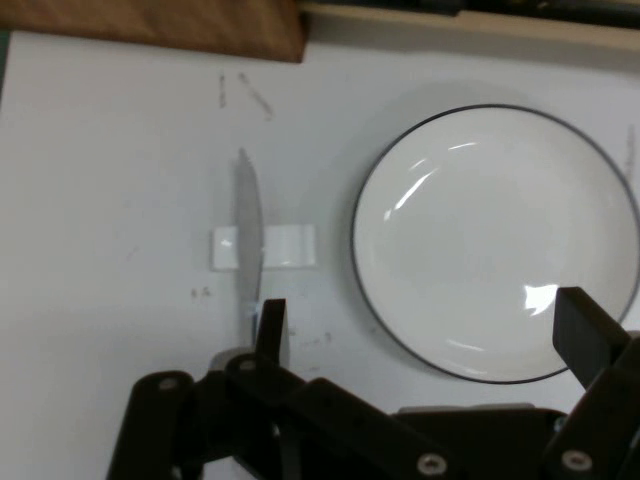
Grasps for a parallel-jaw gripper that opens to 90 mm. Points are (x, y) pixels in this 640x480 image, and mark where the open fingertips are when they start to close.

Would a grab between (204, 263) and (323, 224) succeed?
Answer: Yes

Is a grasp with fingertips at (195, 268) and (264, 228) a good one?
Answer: No

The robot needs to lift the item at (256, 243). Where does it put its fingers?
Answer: [[265, 287], [266, 214]]

